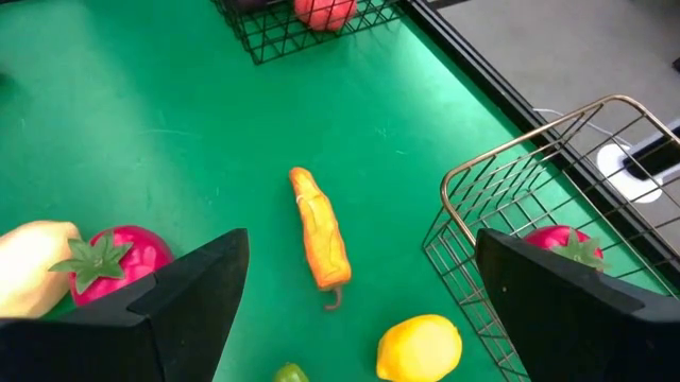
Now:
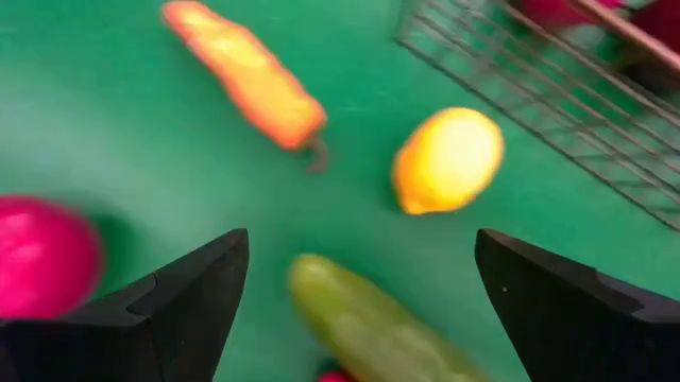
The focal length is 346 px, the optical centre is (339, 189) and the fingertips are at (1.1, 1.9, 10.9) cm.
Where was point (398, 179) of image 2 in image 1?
[381, 348]
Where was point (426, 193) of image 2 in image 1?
[394, 367]
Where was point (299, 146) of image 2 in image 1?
[326, 288]
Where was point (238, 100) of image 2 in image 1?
[304, 240]
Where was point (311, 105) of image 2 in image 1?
[346, 267]
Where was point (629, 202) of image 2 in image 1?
out of view
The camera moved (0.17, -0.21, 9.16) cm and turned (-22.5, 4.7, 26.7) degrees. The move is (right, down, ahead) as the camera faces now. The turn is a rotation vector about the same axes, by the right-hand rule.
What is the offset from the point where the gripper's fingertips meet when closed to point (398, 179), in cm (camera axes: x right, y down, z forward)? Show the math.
Match in image 1: (381, 348)
Lens distortion: small, but there's too little parallax to triangulate reliably
Depth by eye: about 20.2 cm
Right of the camera = (x - centre x) * depth / focal length = (398 - 339) * 20.2 / 346 = 3.4 cm
Down from the camera = (y - centre y) * depth / focal length = (179 - 189) * 20.2 / 346 = -0.6 cm
Offset = (right, down, depth) - fingertips = (3.4, -0.6, 20.2) - (1.1, 1.9, 10.9) = (2.3, -2.5, 9.3) cm
Between the fingers? no
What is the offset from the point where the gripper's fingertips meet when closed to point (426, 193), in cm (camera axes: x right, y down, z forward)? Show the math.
Match in image 1: (394, 367)
Lens distortion: small, but there's too little parallax to triangulate reliably
Depth by eye: about 18.8 cm
Right of the camera = (x - centre x) * depth / focal length = (426 - 339) * 18.8 / 346 = 4.7 cm
Down from the camera = (y - centre y) * depth / focal length = (193 - 189) * 18.8 / 346 = 0.2 cm
Offset = (right, down, depth) - fingertips = (4.7, 0.2, 18.8) - (1.1, 1.9, 10.9) = (3.6, -1.7, 7.9) cm
Between the fingers? no
